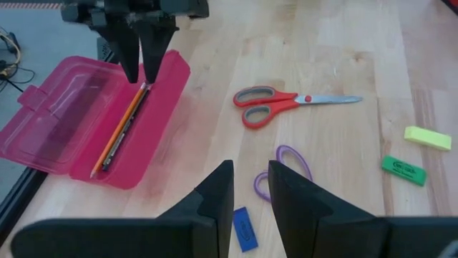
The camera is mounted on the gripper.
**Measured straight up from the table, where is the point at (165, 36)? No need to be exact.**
Relative to the table, the height of the point at (165, 36) is 13 centimetres.

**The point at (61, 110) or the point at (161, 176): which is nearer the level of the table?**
Of the point at (61, 110) and the point at (161, 176), the point at (161, 176) is lower.

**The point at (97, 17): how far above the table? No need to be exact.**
Relative to the table, the height of the point at (97, 17) is 17 centimetres.

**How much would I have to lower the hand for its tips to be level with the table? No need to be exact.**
The tool tip's height over the table is 20 centimetres.

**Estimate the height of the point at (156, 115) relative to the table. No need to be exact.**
Relative to the table, the height of the point at (156, 115) is 7 centimetres.

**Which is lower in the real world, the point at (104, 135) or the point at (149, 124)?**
Of the point at (104, 135) and the point at (149, 124), the point at (104, 135) is lower.

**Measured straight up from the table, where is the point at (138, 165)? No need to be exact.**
Relative to the table, the height of the point at (138, 165) is 6 centimetres.

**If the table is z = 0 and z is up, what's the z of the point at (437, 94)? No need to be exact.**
Relative to the table, the height of the point at (437, 94) is 0 centimetres.

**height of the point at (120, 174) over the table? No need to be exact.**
The point at (120, 174) is 8 centimetres above the table.

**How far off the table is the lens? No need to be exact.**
The lens's height over the table is 30 centimetres.

